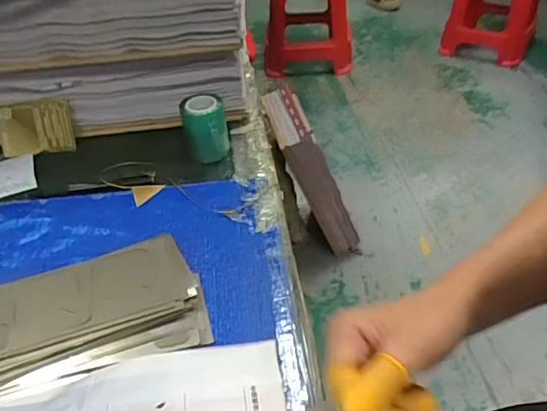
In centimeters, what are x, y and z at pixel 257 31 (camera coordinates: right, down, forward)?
(-7.1, -76.0, 211.2)

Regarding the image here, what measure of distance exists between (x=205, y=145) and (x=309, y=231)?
865mm

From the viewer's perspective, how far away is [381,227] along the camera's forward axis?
1460 millimetres

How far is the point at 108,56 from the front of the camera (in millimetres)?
534

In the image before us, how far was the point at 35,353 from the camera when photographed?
36.9 centimetres

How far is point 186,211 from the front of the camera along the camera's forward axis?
1.613 ft

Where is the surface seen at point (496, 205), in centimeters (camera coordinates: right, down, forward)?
(67.6, 0.1, 148.2)

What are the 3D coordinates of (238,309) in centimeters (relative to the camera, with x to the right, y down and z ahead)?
(-2.9, 8.7, 40.2)

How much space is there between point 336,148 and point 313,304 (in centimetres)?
63.8

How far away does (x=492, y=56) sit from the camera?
2.01 metres

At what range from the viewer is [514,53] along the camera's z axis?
203.2 cm

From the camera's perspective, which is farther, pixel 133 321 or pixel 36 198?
pixel 36 198

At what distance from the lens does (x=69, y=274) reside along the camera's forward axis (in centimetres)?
41.8

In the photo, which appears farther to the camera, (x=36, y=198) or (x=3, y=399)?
(x=36, y=198)

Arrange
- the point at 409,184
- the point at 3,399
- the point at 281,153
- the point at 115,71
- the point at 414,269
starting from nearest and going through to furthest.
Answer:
the point at 3,399 < the point at 115,71 < the point at 281,153 < the point at 414,269 < the point at 409,184

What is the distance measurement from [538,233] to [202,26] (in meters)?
0.38

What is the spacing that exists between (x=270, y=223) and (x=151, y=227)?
12.0 centimetres

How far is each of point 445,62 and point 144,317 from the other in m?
1.97

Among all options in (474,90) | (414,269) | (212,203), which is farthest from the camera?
(474,90)

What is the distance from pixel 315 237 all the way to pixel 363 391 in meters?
1.13

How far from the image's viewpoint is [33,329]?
380 mm

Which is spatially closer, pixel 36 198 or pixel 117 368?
pixel 117 368

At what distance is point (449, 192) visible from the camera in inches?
61.08
